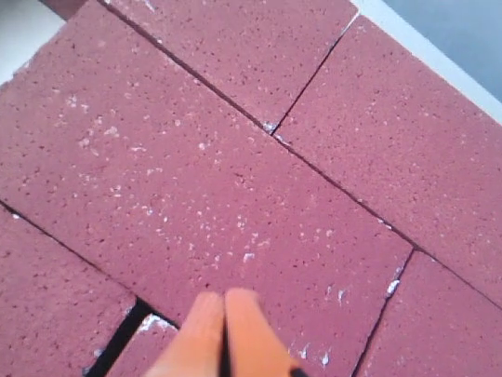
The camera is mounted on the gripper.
How far sideways must you move the gripper to be aligned with the brick at (377, 121)? A rough figure will do. Say it as you would aloud.
ten centimetres right
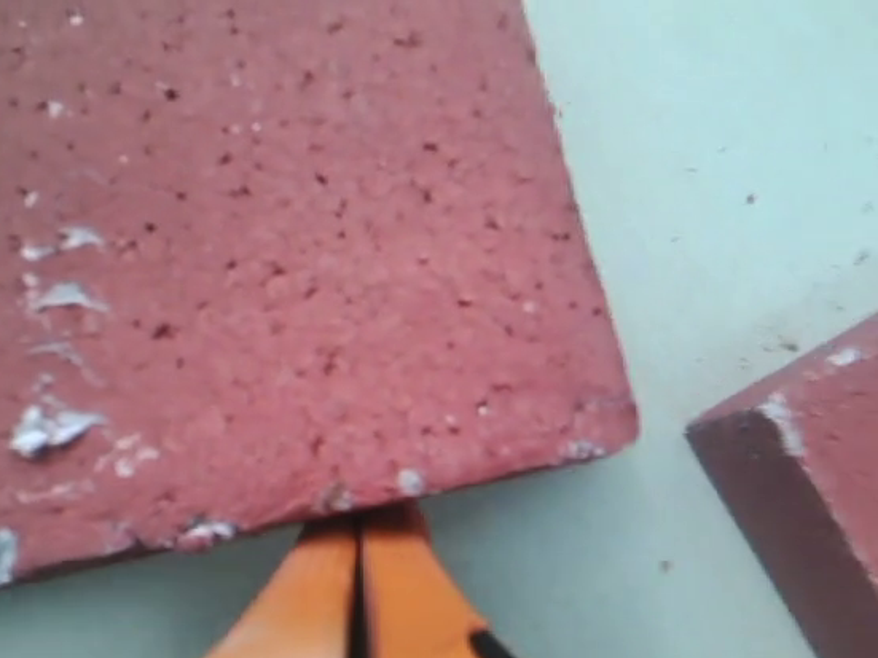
How far sideways must you move the gripper to be aligned with the askew brick at (787, 450)? A rough figure will do. Say it as you would aloud.
eleven centimetres right
